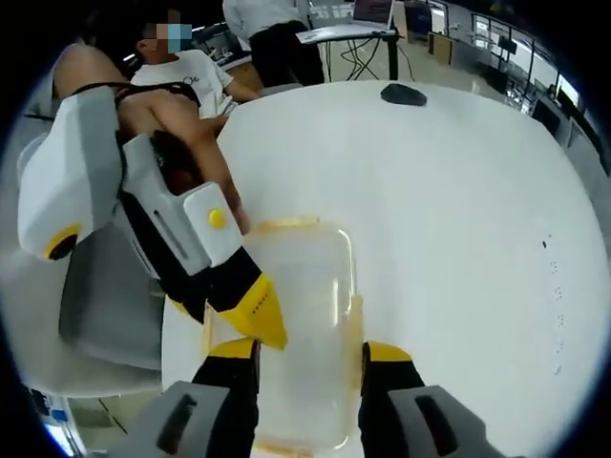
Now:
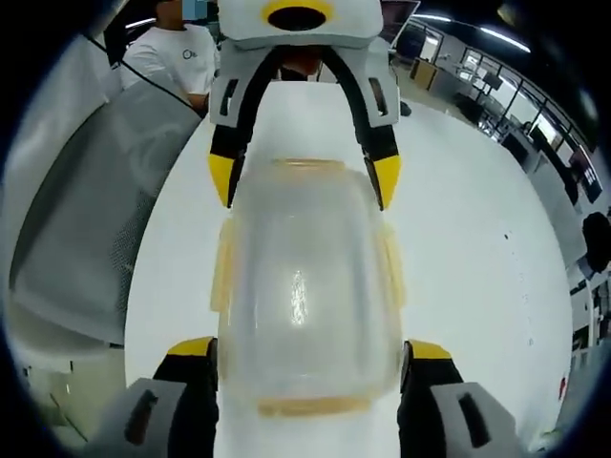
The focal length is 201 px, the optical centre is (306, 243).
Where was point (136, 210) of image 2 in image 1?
hidden
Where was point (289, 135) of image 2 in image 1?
[288, 159]
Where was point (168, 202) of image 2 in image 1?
hidden
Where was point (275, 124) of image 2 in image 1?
[275, 147]
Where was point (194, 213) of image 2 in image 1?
hidden
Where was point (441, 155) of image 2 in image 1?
[465, 146]
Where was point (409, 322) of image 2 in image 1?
hidden
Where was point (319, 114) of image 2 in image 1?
[321, 125]
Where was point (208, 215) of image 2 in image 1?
hidden
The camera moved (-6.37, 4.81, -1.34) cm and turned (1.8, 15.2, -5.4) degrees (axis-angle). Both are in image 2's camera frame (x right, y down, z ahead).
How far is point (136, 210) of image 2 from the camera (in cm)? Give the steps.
Match in image 1: hidden, so can't triangulate
Estimated depth ≈ 22.4 cm
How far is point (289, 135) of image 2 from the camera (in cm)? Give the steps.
Match in image 1: (288, 159)
Lens distortion: too large to triangulate
Estimated depth ≈ 29.1 cm
